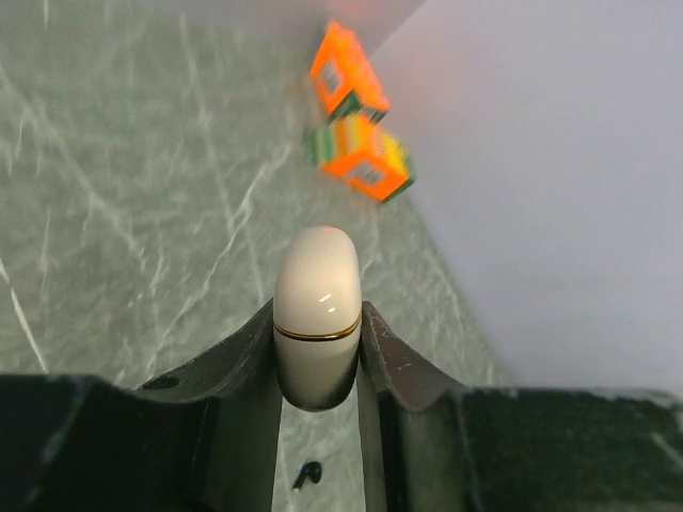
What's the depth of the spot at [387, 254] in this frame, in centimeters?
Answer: 61.8
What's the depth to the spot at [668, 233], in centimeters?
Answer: 57.9
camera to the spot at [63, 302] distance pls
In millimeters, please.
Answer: 295
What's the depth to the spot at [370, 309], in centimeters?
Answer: 13.0
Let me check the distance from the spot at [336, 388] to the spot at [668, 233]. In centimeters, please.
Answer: 66.5
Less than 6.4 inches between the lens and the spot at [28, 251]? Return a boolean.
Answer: False
